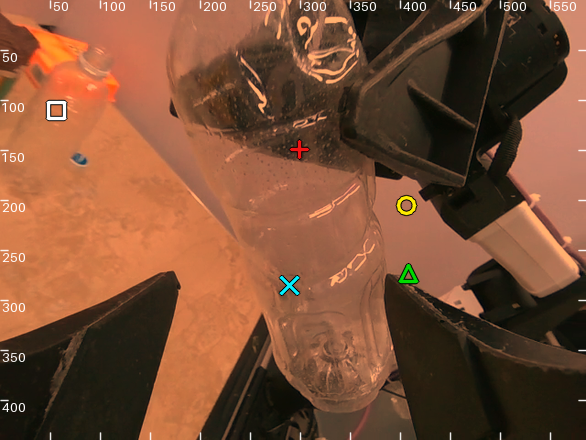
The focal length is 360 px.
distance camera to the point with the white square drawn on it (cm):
39.4
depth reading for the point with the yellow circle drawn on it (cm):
67.2
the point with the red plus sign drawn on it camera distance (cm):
9.6
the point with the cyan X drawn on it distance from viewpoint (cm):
12.5
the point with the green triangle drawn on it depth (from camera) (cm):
71.8
